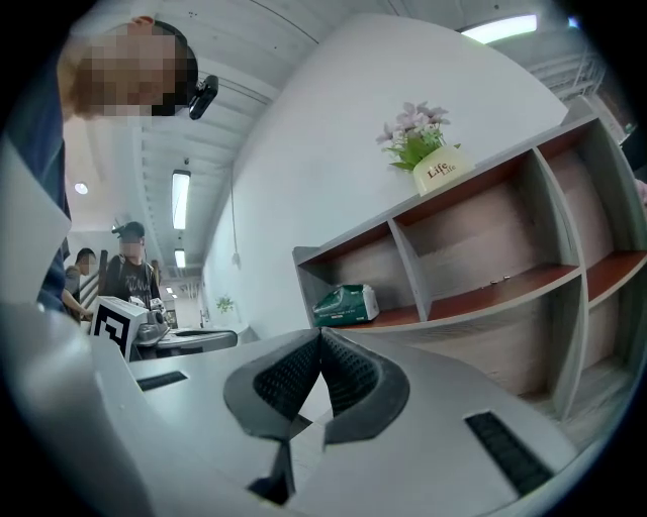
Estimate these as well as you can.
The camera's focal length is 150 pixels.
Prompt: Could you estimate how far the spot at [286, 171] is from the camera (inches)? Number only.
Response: 29.6

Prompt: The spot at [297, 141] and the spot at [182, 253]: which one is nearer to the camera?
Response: spot at [297, 141]

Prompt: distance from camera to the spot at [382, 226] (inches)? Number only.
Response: 12.6

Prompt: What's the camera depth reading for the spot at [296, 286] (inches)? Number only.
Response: 28.5

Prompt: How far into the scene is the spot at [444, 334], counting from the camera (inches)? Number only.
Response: 12.2

